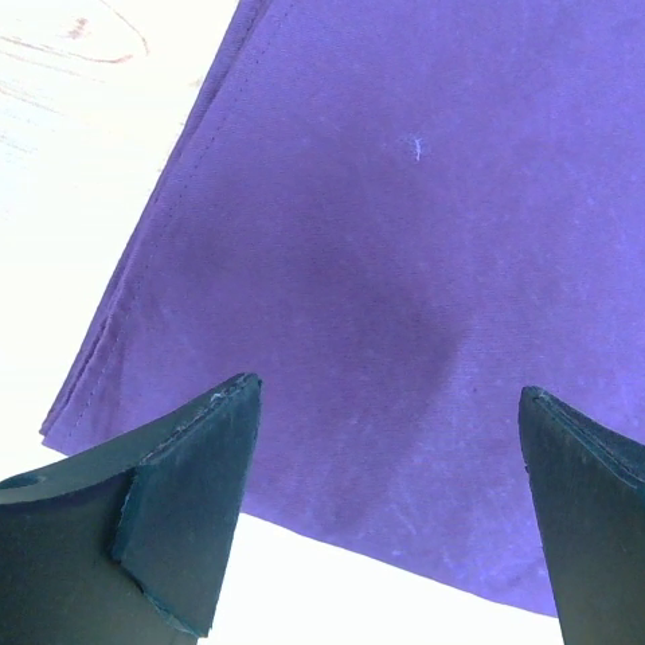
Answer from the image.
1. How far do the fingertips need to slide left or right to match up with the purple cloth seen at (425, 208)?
12 millimeters to the right
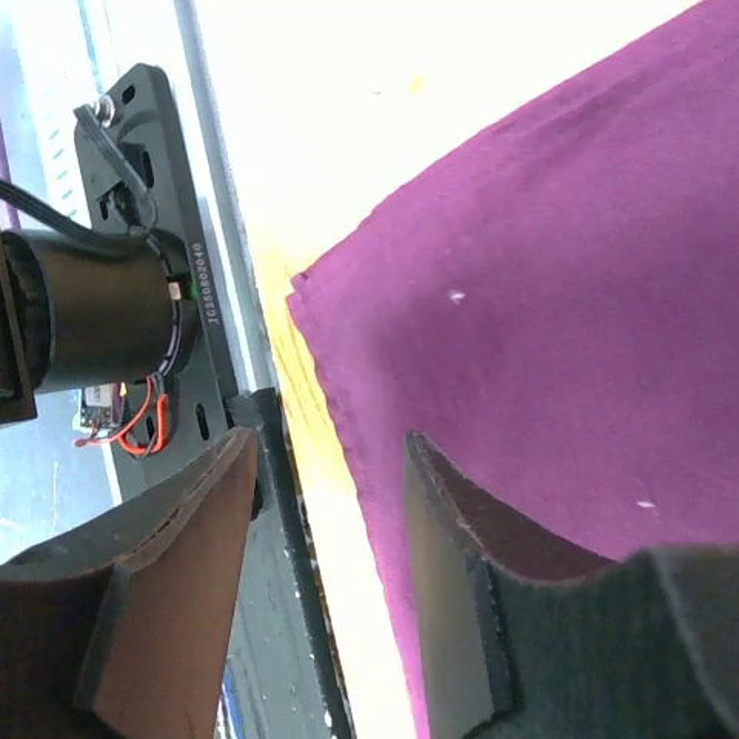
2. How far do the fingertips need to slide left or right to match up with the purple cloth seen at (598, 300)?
69 millimeters to the right
